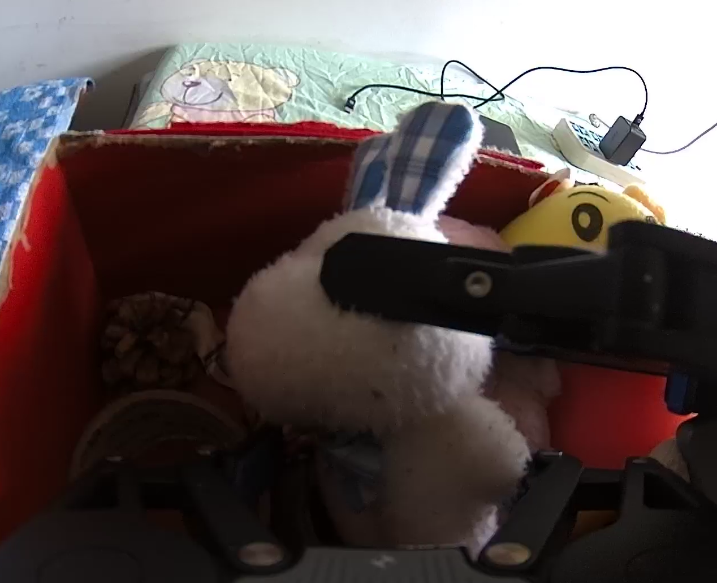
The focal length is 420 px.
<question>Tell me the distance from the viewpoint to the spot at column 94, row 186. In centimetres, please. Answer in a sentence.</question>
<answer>From the viewpoint of this photo, the spot at column 94, row 186 is 14.7 cm away.</answer>
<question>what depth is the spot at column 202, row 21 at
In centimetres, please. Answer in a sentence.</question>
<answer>The spot at column 202, row 21 has a depth from the camera of 43.8 cm.</answer>
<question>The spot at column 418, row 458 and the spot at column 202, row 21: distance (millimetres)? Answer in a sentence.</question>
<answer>The estimated distance from the spot at column 202, row 21 to the spot at column 418, row 458 is 566 mm.</answer>
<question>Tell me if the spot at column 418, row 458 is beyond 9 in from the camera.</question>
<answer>nope</answer>
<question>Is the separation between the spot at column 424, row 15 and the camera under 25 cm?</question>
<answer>nope</answer>
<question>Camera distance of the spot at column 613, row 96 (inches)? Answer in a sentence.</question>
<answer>The depth of the spot at column 613, row 96 is 24.8 in.</answer>
